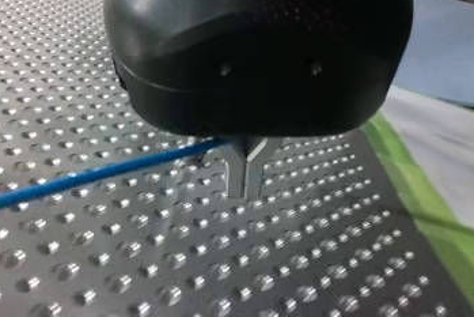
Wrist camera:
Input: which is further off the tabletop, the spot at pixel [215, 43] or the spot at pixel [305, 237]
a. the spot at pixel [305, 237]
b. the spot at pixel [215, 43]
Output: b. the spot at pixel [215, 43]
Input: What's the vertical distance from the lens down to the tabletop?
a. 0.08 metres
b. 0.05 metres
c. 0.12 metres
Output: c. 0.12 metres
